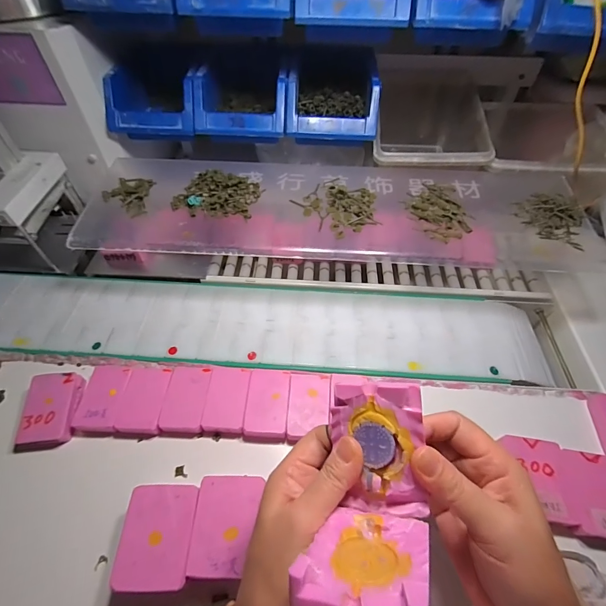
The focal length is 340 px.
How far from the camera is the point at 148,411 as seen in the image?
0.358 metres

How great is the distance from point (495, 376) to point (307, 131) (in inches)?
15.54

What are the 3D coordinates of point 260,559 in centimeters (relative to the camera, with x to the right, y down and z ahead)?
(-2.4, 14.6, 19.5)

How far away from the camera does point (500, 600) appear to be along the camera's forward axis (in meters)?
0.189

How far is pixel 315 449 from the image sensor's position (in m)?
0.246

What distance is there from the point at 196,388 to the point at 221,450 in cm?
7.1

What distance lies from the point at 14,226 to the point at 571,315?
0.726 meters

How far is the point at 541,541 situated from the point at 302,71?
576 millimetres

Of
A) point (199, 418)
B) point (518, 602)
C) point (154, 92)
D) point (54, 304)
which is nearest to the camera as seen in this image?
point (518, 602)

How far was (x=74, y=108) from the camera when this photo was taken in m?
0.454

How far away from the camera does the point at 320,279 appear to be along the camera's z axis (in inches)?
19.72

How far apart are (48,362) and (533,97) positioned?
0.830m

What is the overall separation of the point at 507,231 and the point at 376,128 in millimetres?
270

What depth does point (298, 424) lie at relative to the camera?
354 millimetres

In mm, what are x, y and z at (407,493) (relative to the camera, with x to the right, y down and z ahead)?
(63, 115, 207)

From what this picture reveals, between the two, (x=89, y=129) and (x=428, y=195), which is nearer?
(x=428, y=195)

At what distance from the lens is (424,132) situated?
63.3 cm

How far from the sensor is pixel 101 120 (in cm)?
47.5

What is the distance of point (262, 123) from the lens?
1.536 feet

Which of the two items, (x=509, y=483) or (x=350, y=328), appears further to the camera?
(x=350, y=328)

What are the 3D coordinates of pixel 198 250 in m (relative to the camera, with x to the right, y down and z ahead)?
(-0.119, -0.060, 0.391)

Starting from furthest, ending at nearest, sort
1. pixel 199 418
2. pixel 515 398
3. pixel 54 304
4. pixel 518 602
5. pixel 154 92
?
pixel 154 92, pixel 54 304, pixel 515 398, pixel 199 418, pixel 518 602

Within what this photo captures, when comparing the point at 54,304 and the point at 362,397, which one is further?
the point at 54,304
